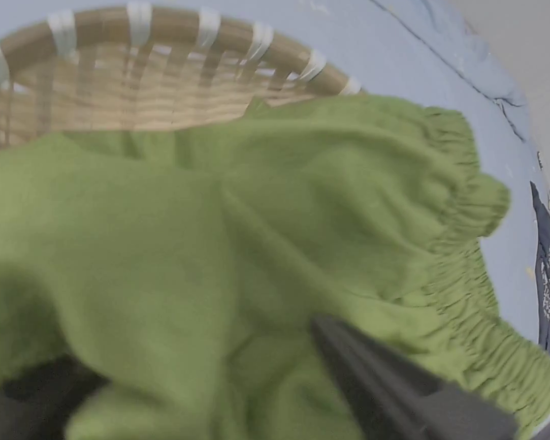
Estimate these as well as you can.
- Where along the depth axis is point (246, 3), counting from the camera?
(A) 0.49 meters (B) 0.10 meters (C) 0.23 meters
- C
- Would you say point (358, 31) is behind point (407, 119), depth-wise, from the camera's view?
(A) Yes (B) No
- A
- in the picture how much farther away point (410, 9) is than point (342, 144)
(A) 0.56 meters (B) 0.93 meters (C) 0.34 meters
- C
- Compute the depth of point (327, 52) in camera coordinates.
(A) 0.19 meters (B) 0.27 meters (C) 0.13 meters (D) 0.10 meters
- B
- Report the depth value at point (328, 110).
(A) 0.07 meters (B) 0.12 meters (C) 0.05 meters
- B
